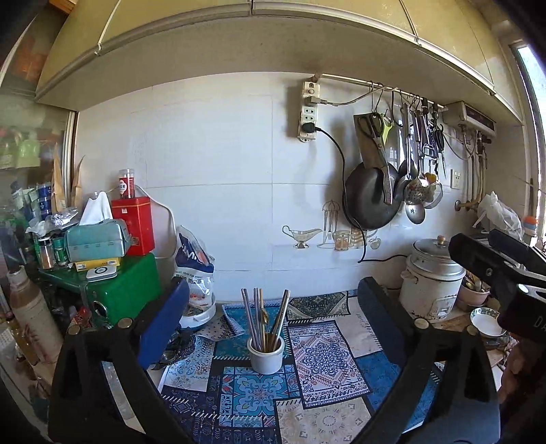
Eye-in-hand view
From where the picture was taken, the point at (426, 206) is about 0.62m away.
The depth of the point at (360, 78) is 0.55m.
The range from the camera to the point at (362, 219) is 0.62m.
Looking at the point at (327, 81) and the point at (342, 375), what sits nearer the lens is the point at (342, 375).
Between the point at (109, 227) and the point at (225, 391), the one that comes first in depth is the point at (225, 391).
